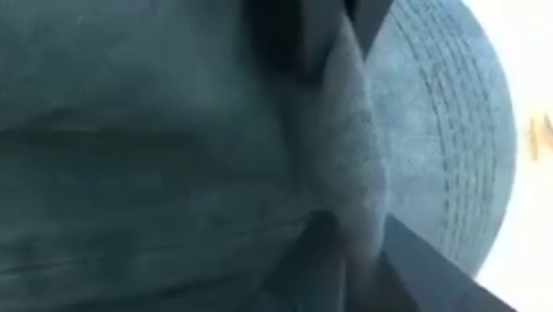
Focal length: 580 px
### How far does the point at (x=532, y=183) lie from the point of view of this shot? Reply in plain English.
Approximately 35.4cm.

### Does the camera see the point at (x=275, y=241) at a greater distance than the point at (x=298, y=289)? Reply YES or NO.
YES

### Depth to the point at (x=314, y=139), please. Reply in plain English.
Depth: 9.9cm.

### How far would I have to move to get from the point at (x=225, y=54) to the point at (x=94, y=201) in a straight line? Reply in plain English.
Just about 3.4cm.

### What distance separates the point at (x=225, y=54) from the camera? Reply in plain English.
It's about 9.7cm away.

